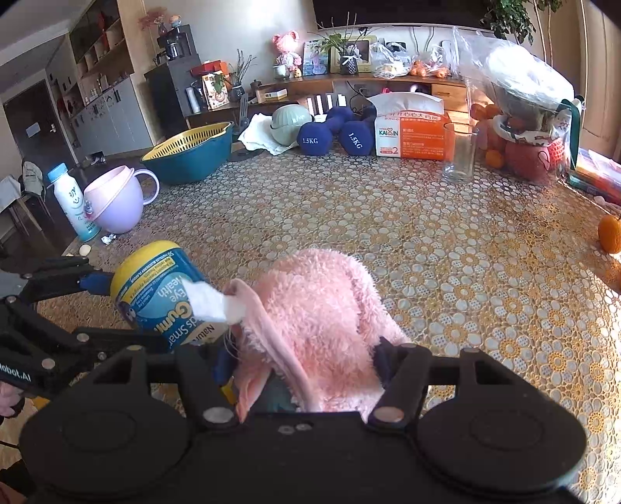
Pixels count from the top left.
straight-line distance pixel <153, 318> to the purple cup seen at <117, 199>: 0.315 metres.
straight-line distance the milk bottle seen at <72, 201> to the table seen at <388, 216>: 0.511 metres.
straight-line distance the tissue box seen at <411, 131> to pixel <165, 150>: 0.482 metres.
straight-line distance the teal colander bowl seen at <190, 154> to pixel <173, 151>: 0.164 metres.
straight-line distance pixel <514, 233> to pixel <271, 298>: 0.296 metres.
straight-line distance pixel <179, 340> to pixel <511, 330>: 0.238 metres.
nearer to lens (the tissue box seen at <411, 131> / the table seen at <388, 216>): The table.
